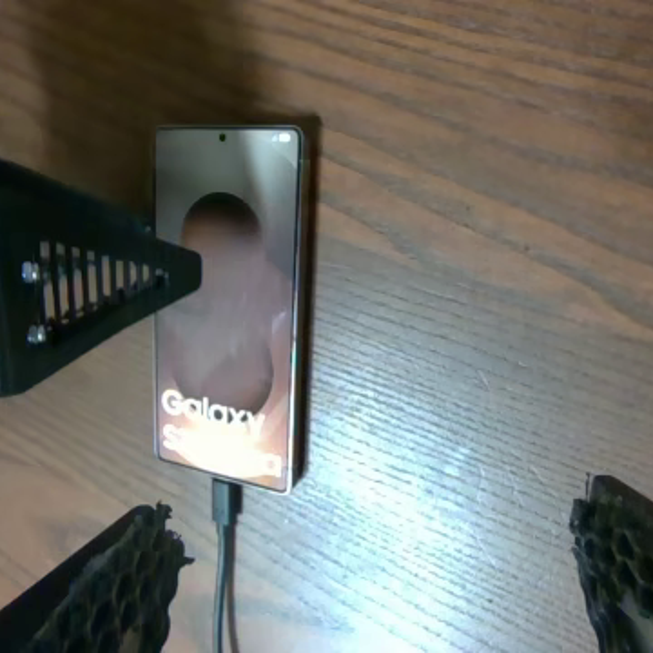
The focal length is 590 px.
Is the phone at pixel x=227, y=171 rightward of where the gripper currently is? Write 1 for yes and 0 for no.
0

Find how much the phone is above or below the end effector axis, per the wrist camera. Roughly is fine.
27 mm up.

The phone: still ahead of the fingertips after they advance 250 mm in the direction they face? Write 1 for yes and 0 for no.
0

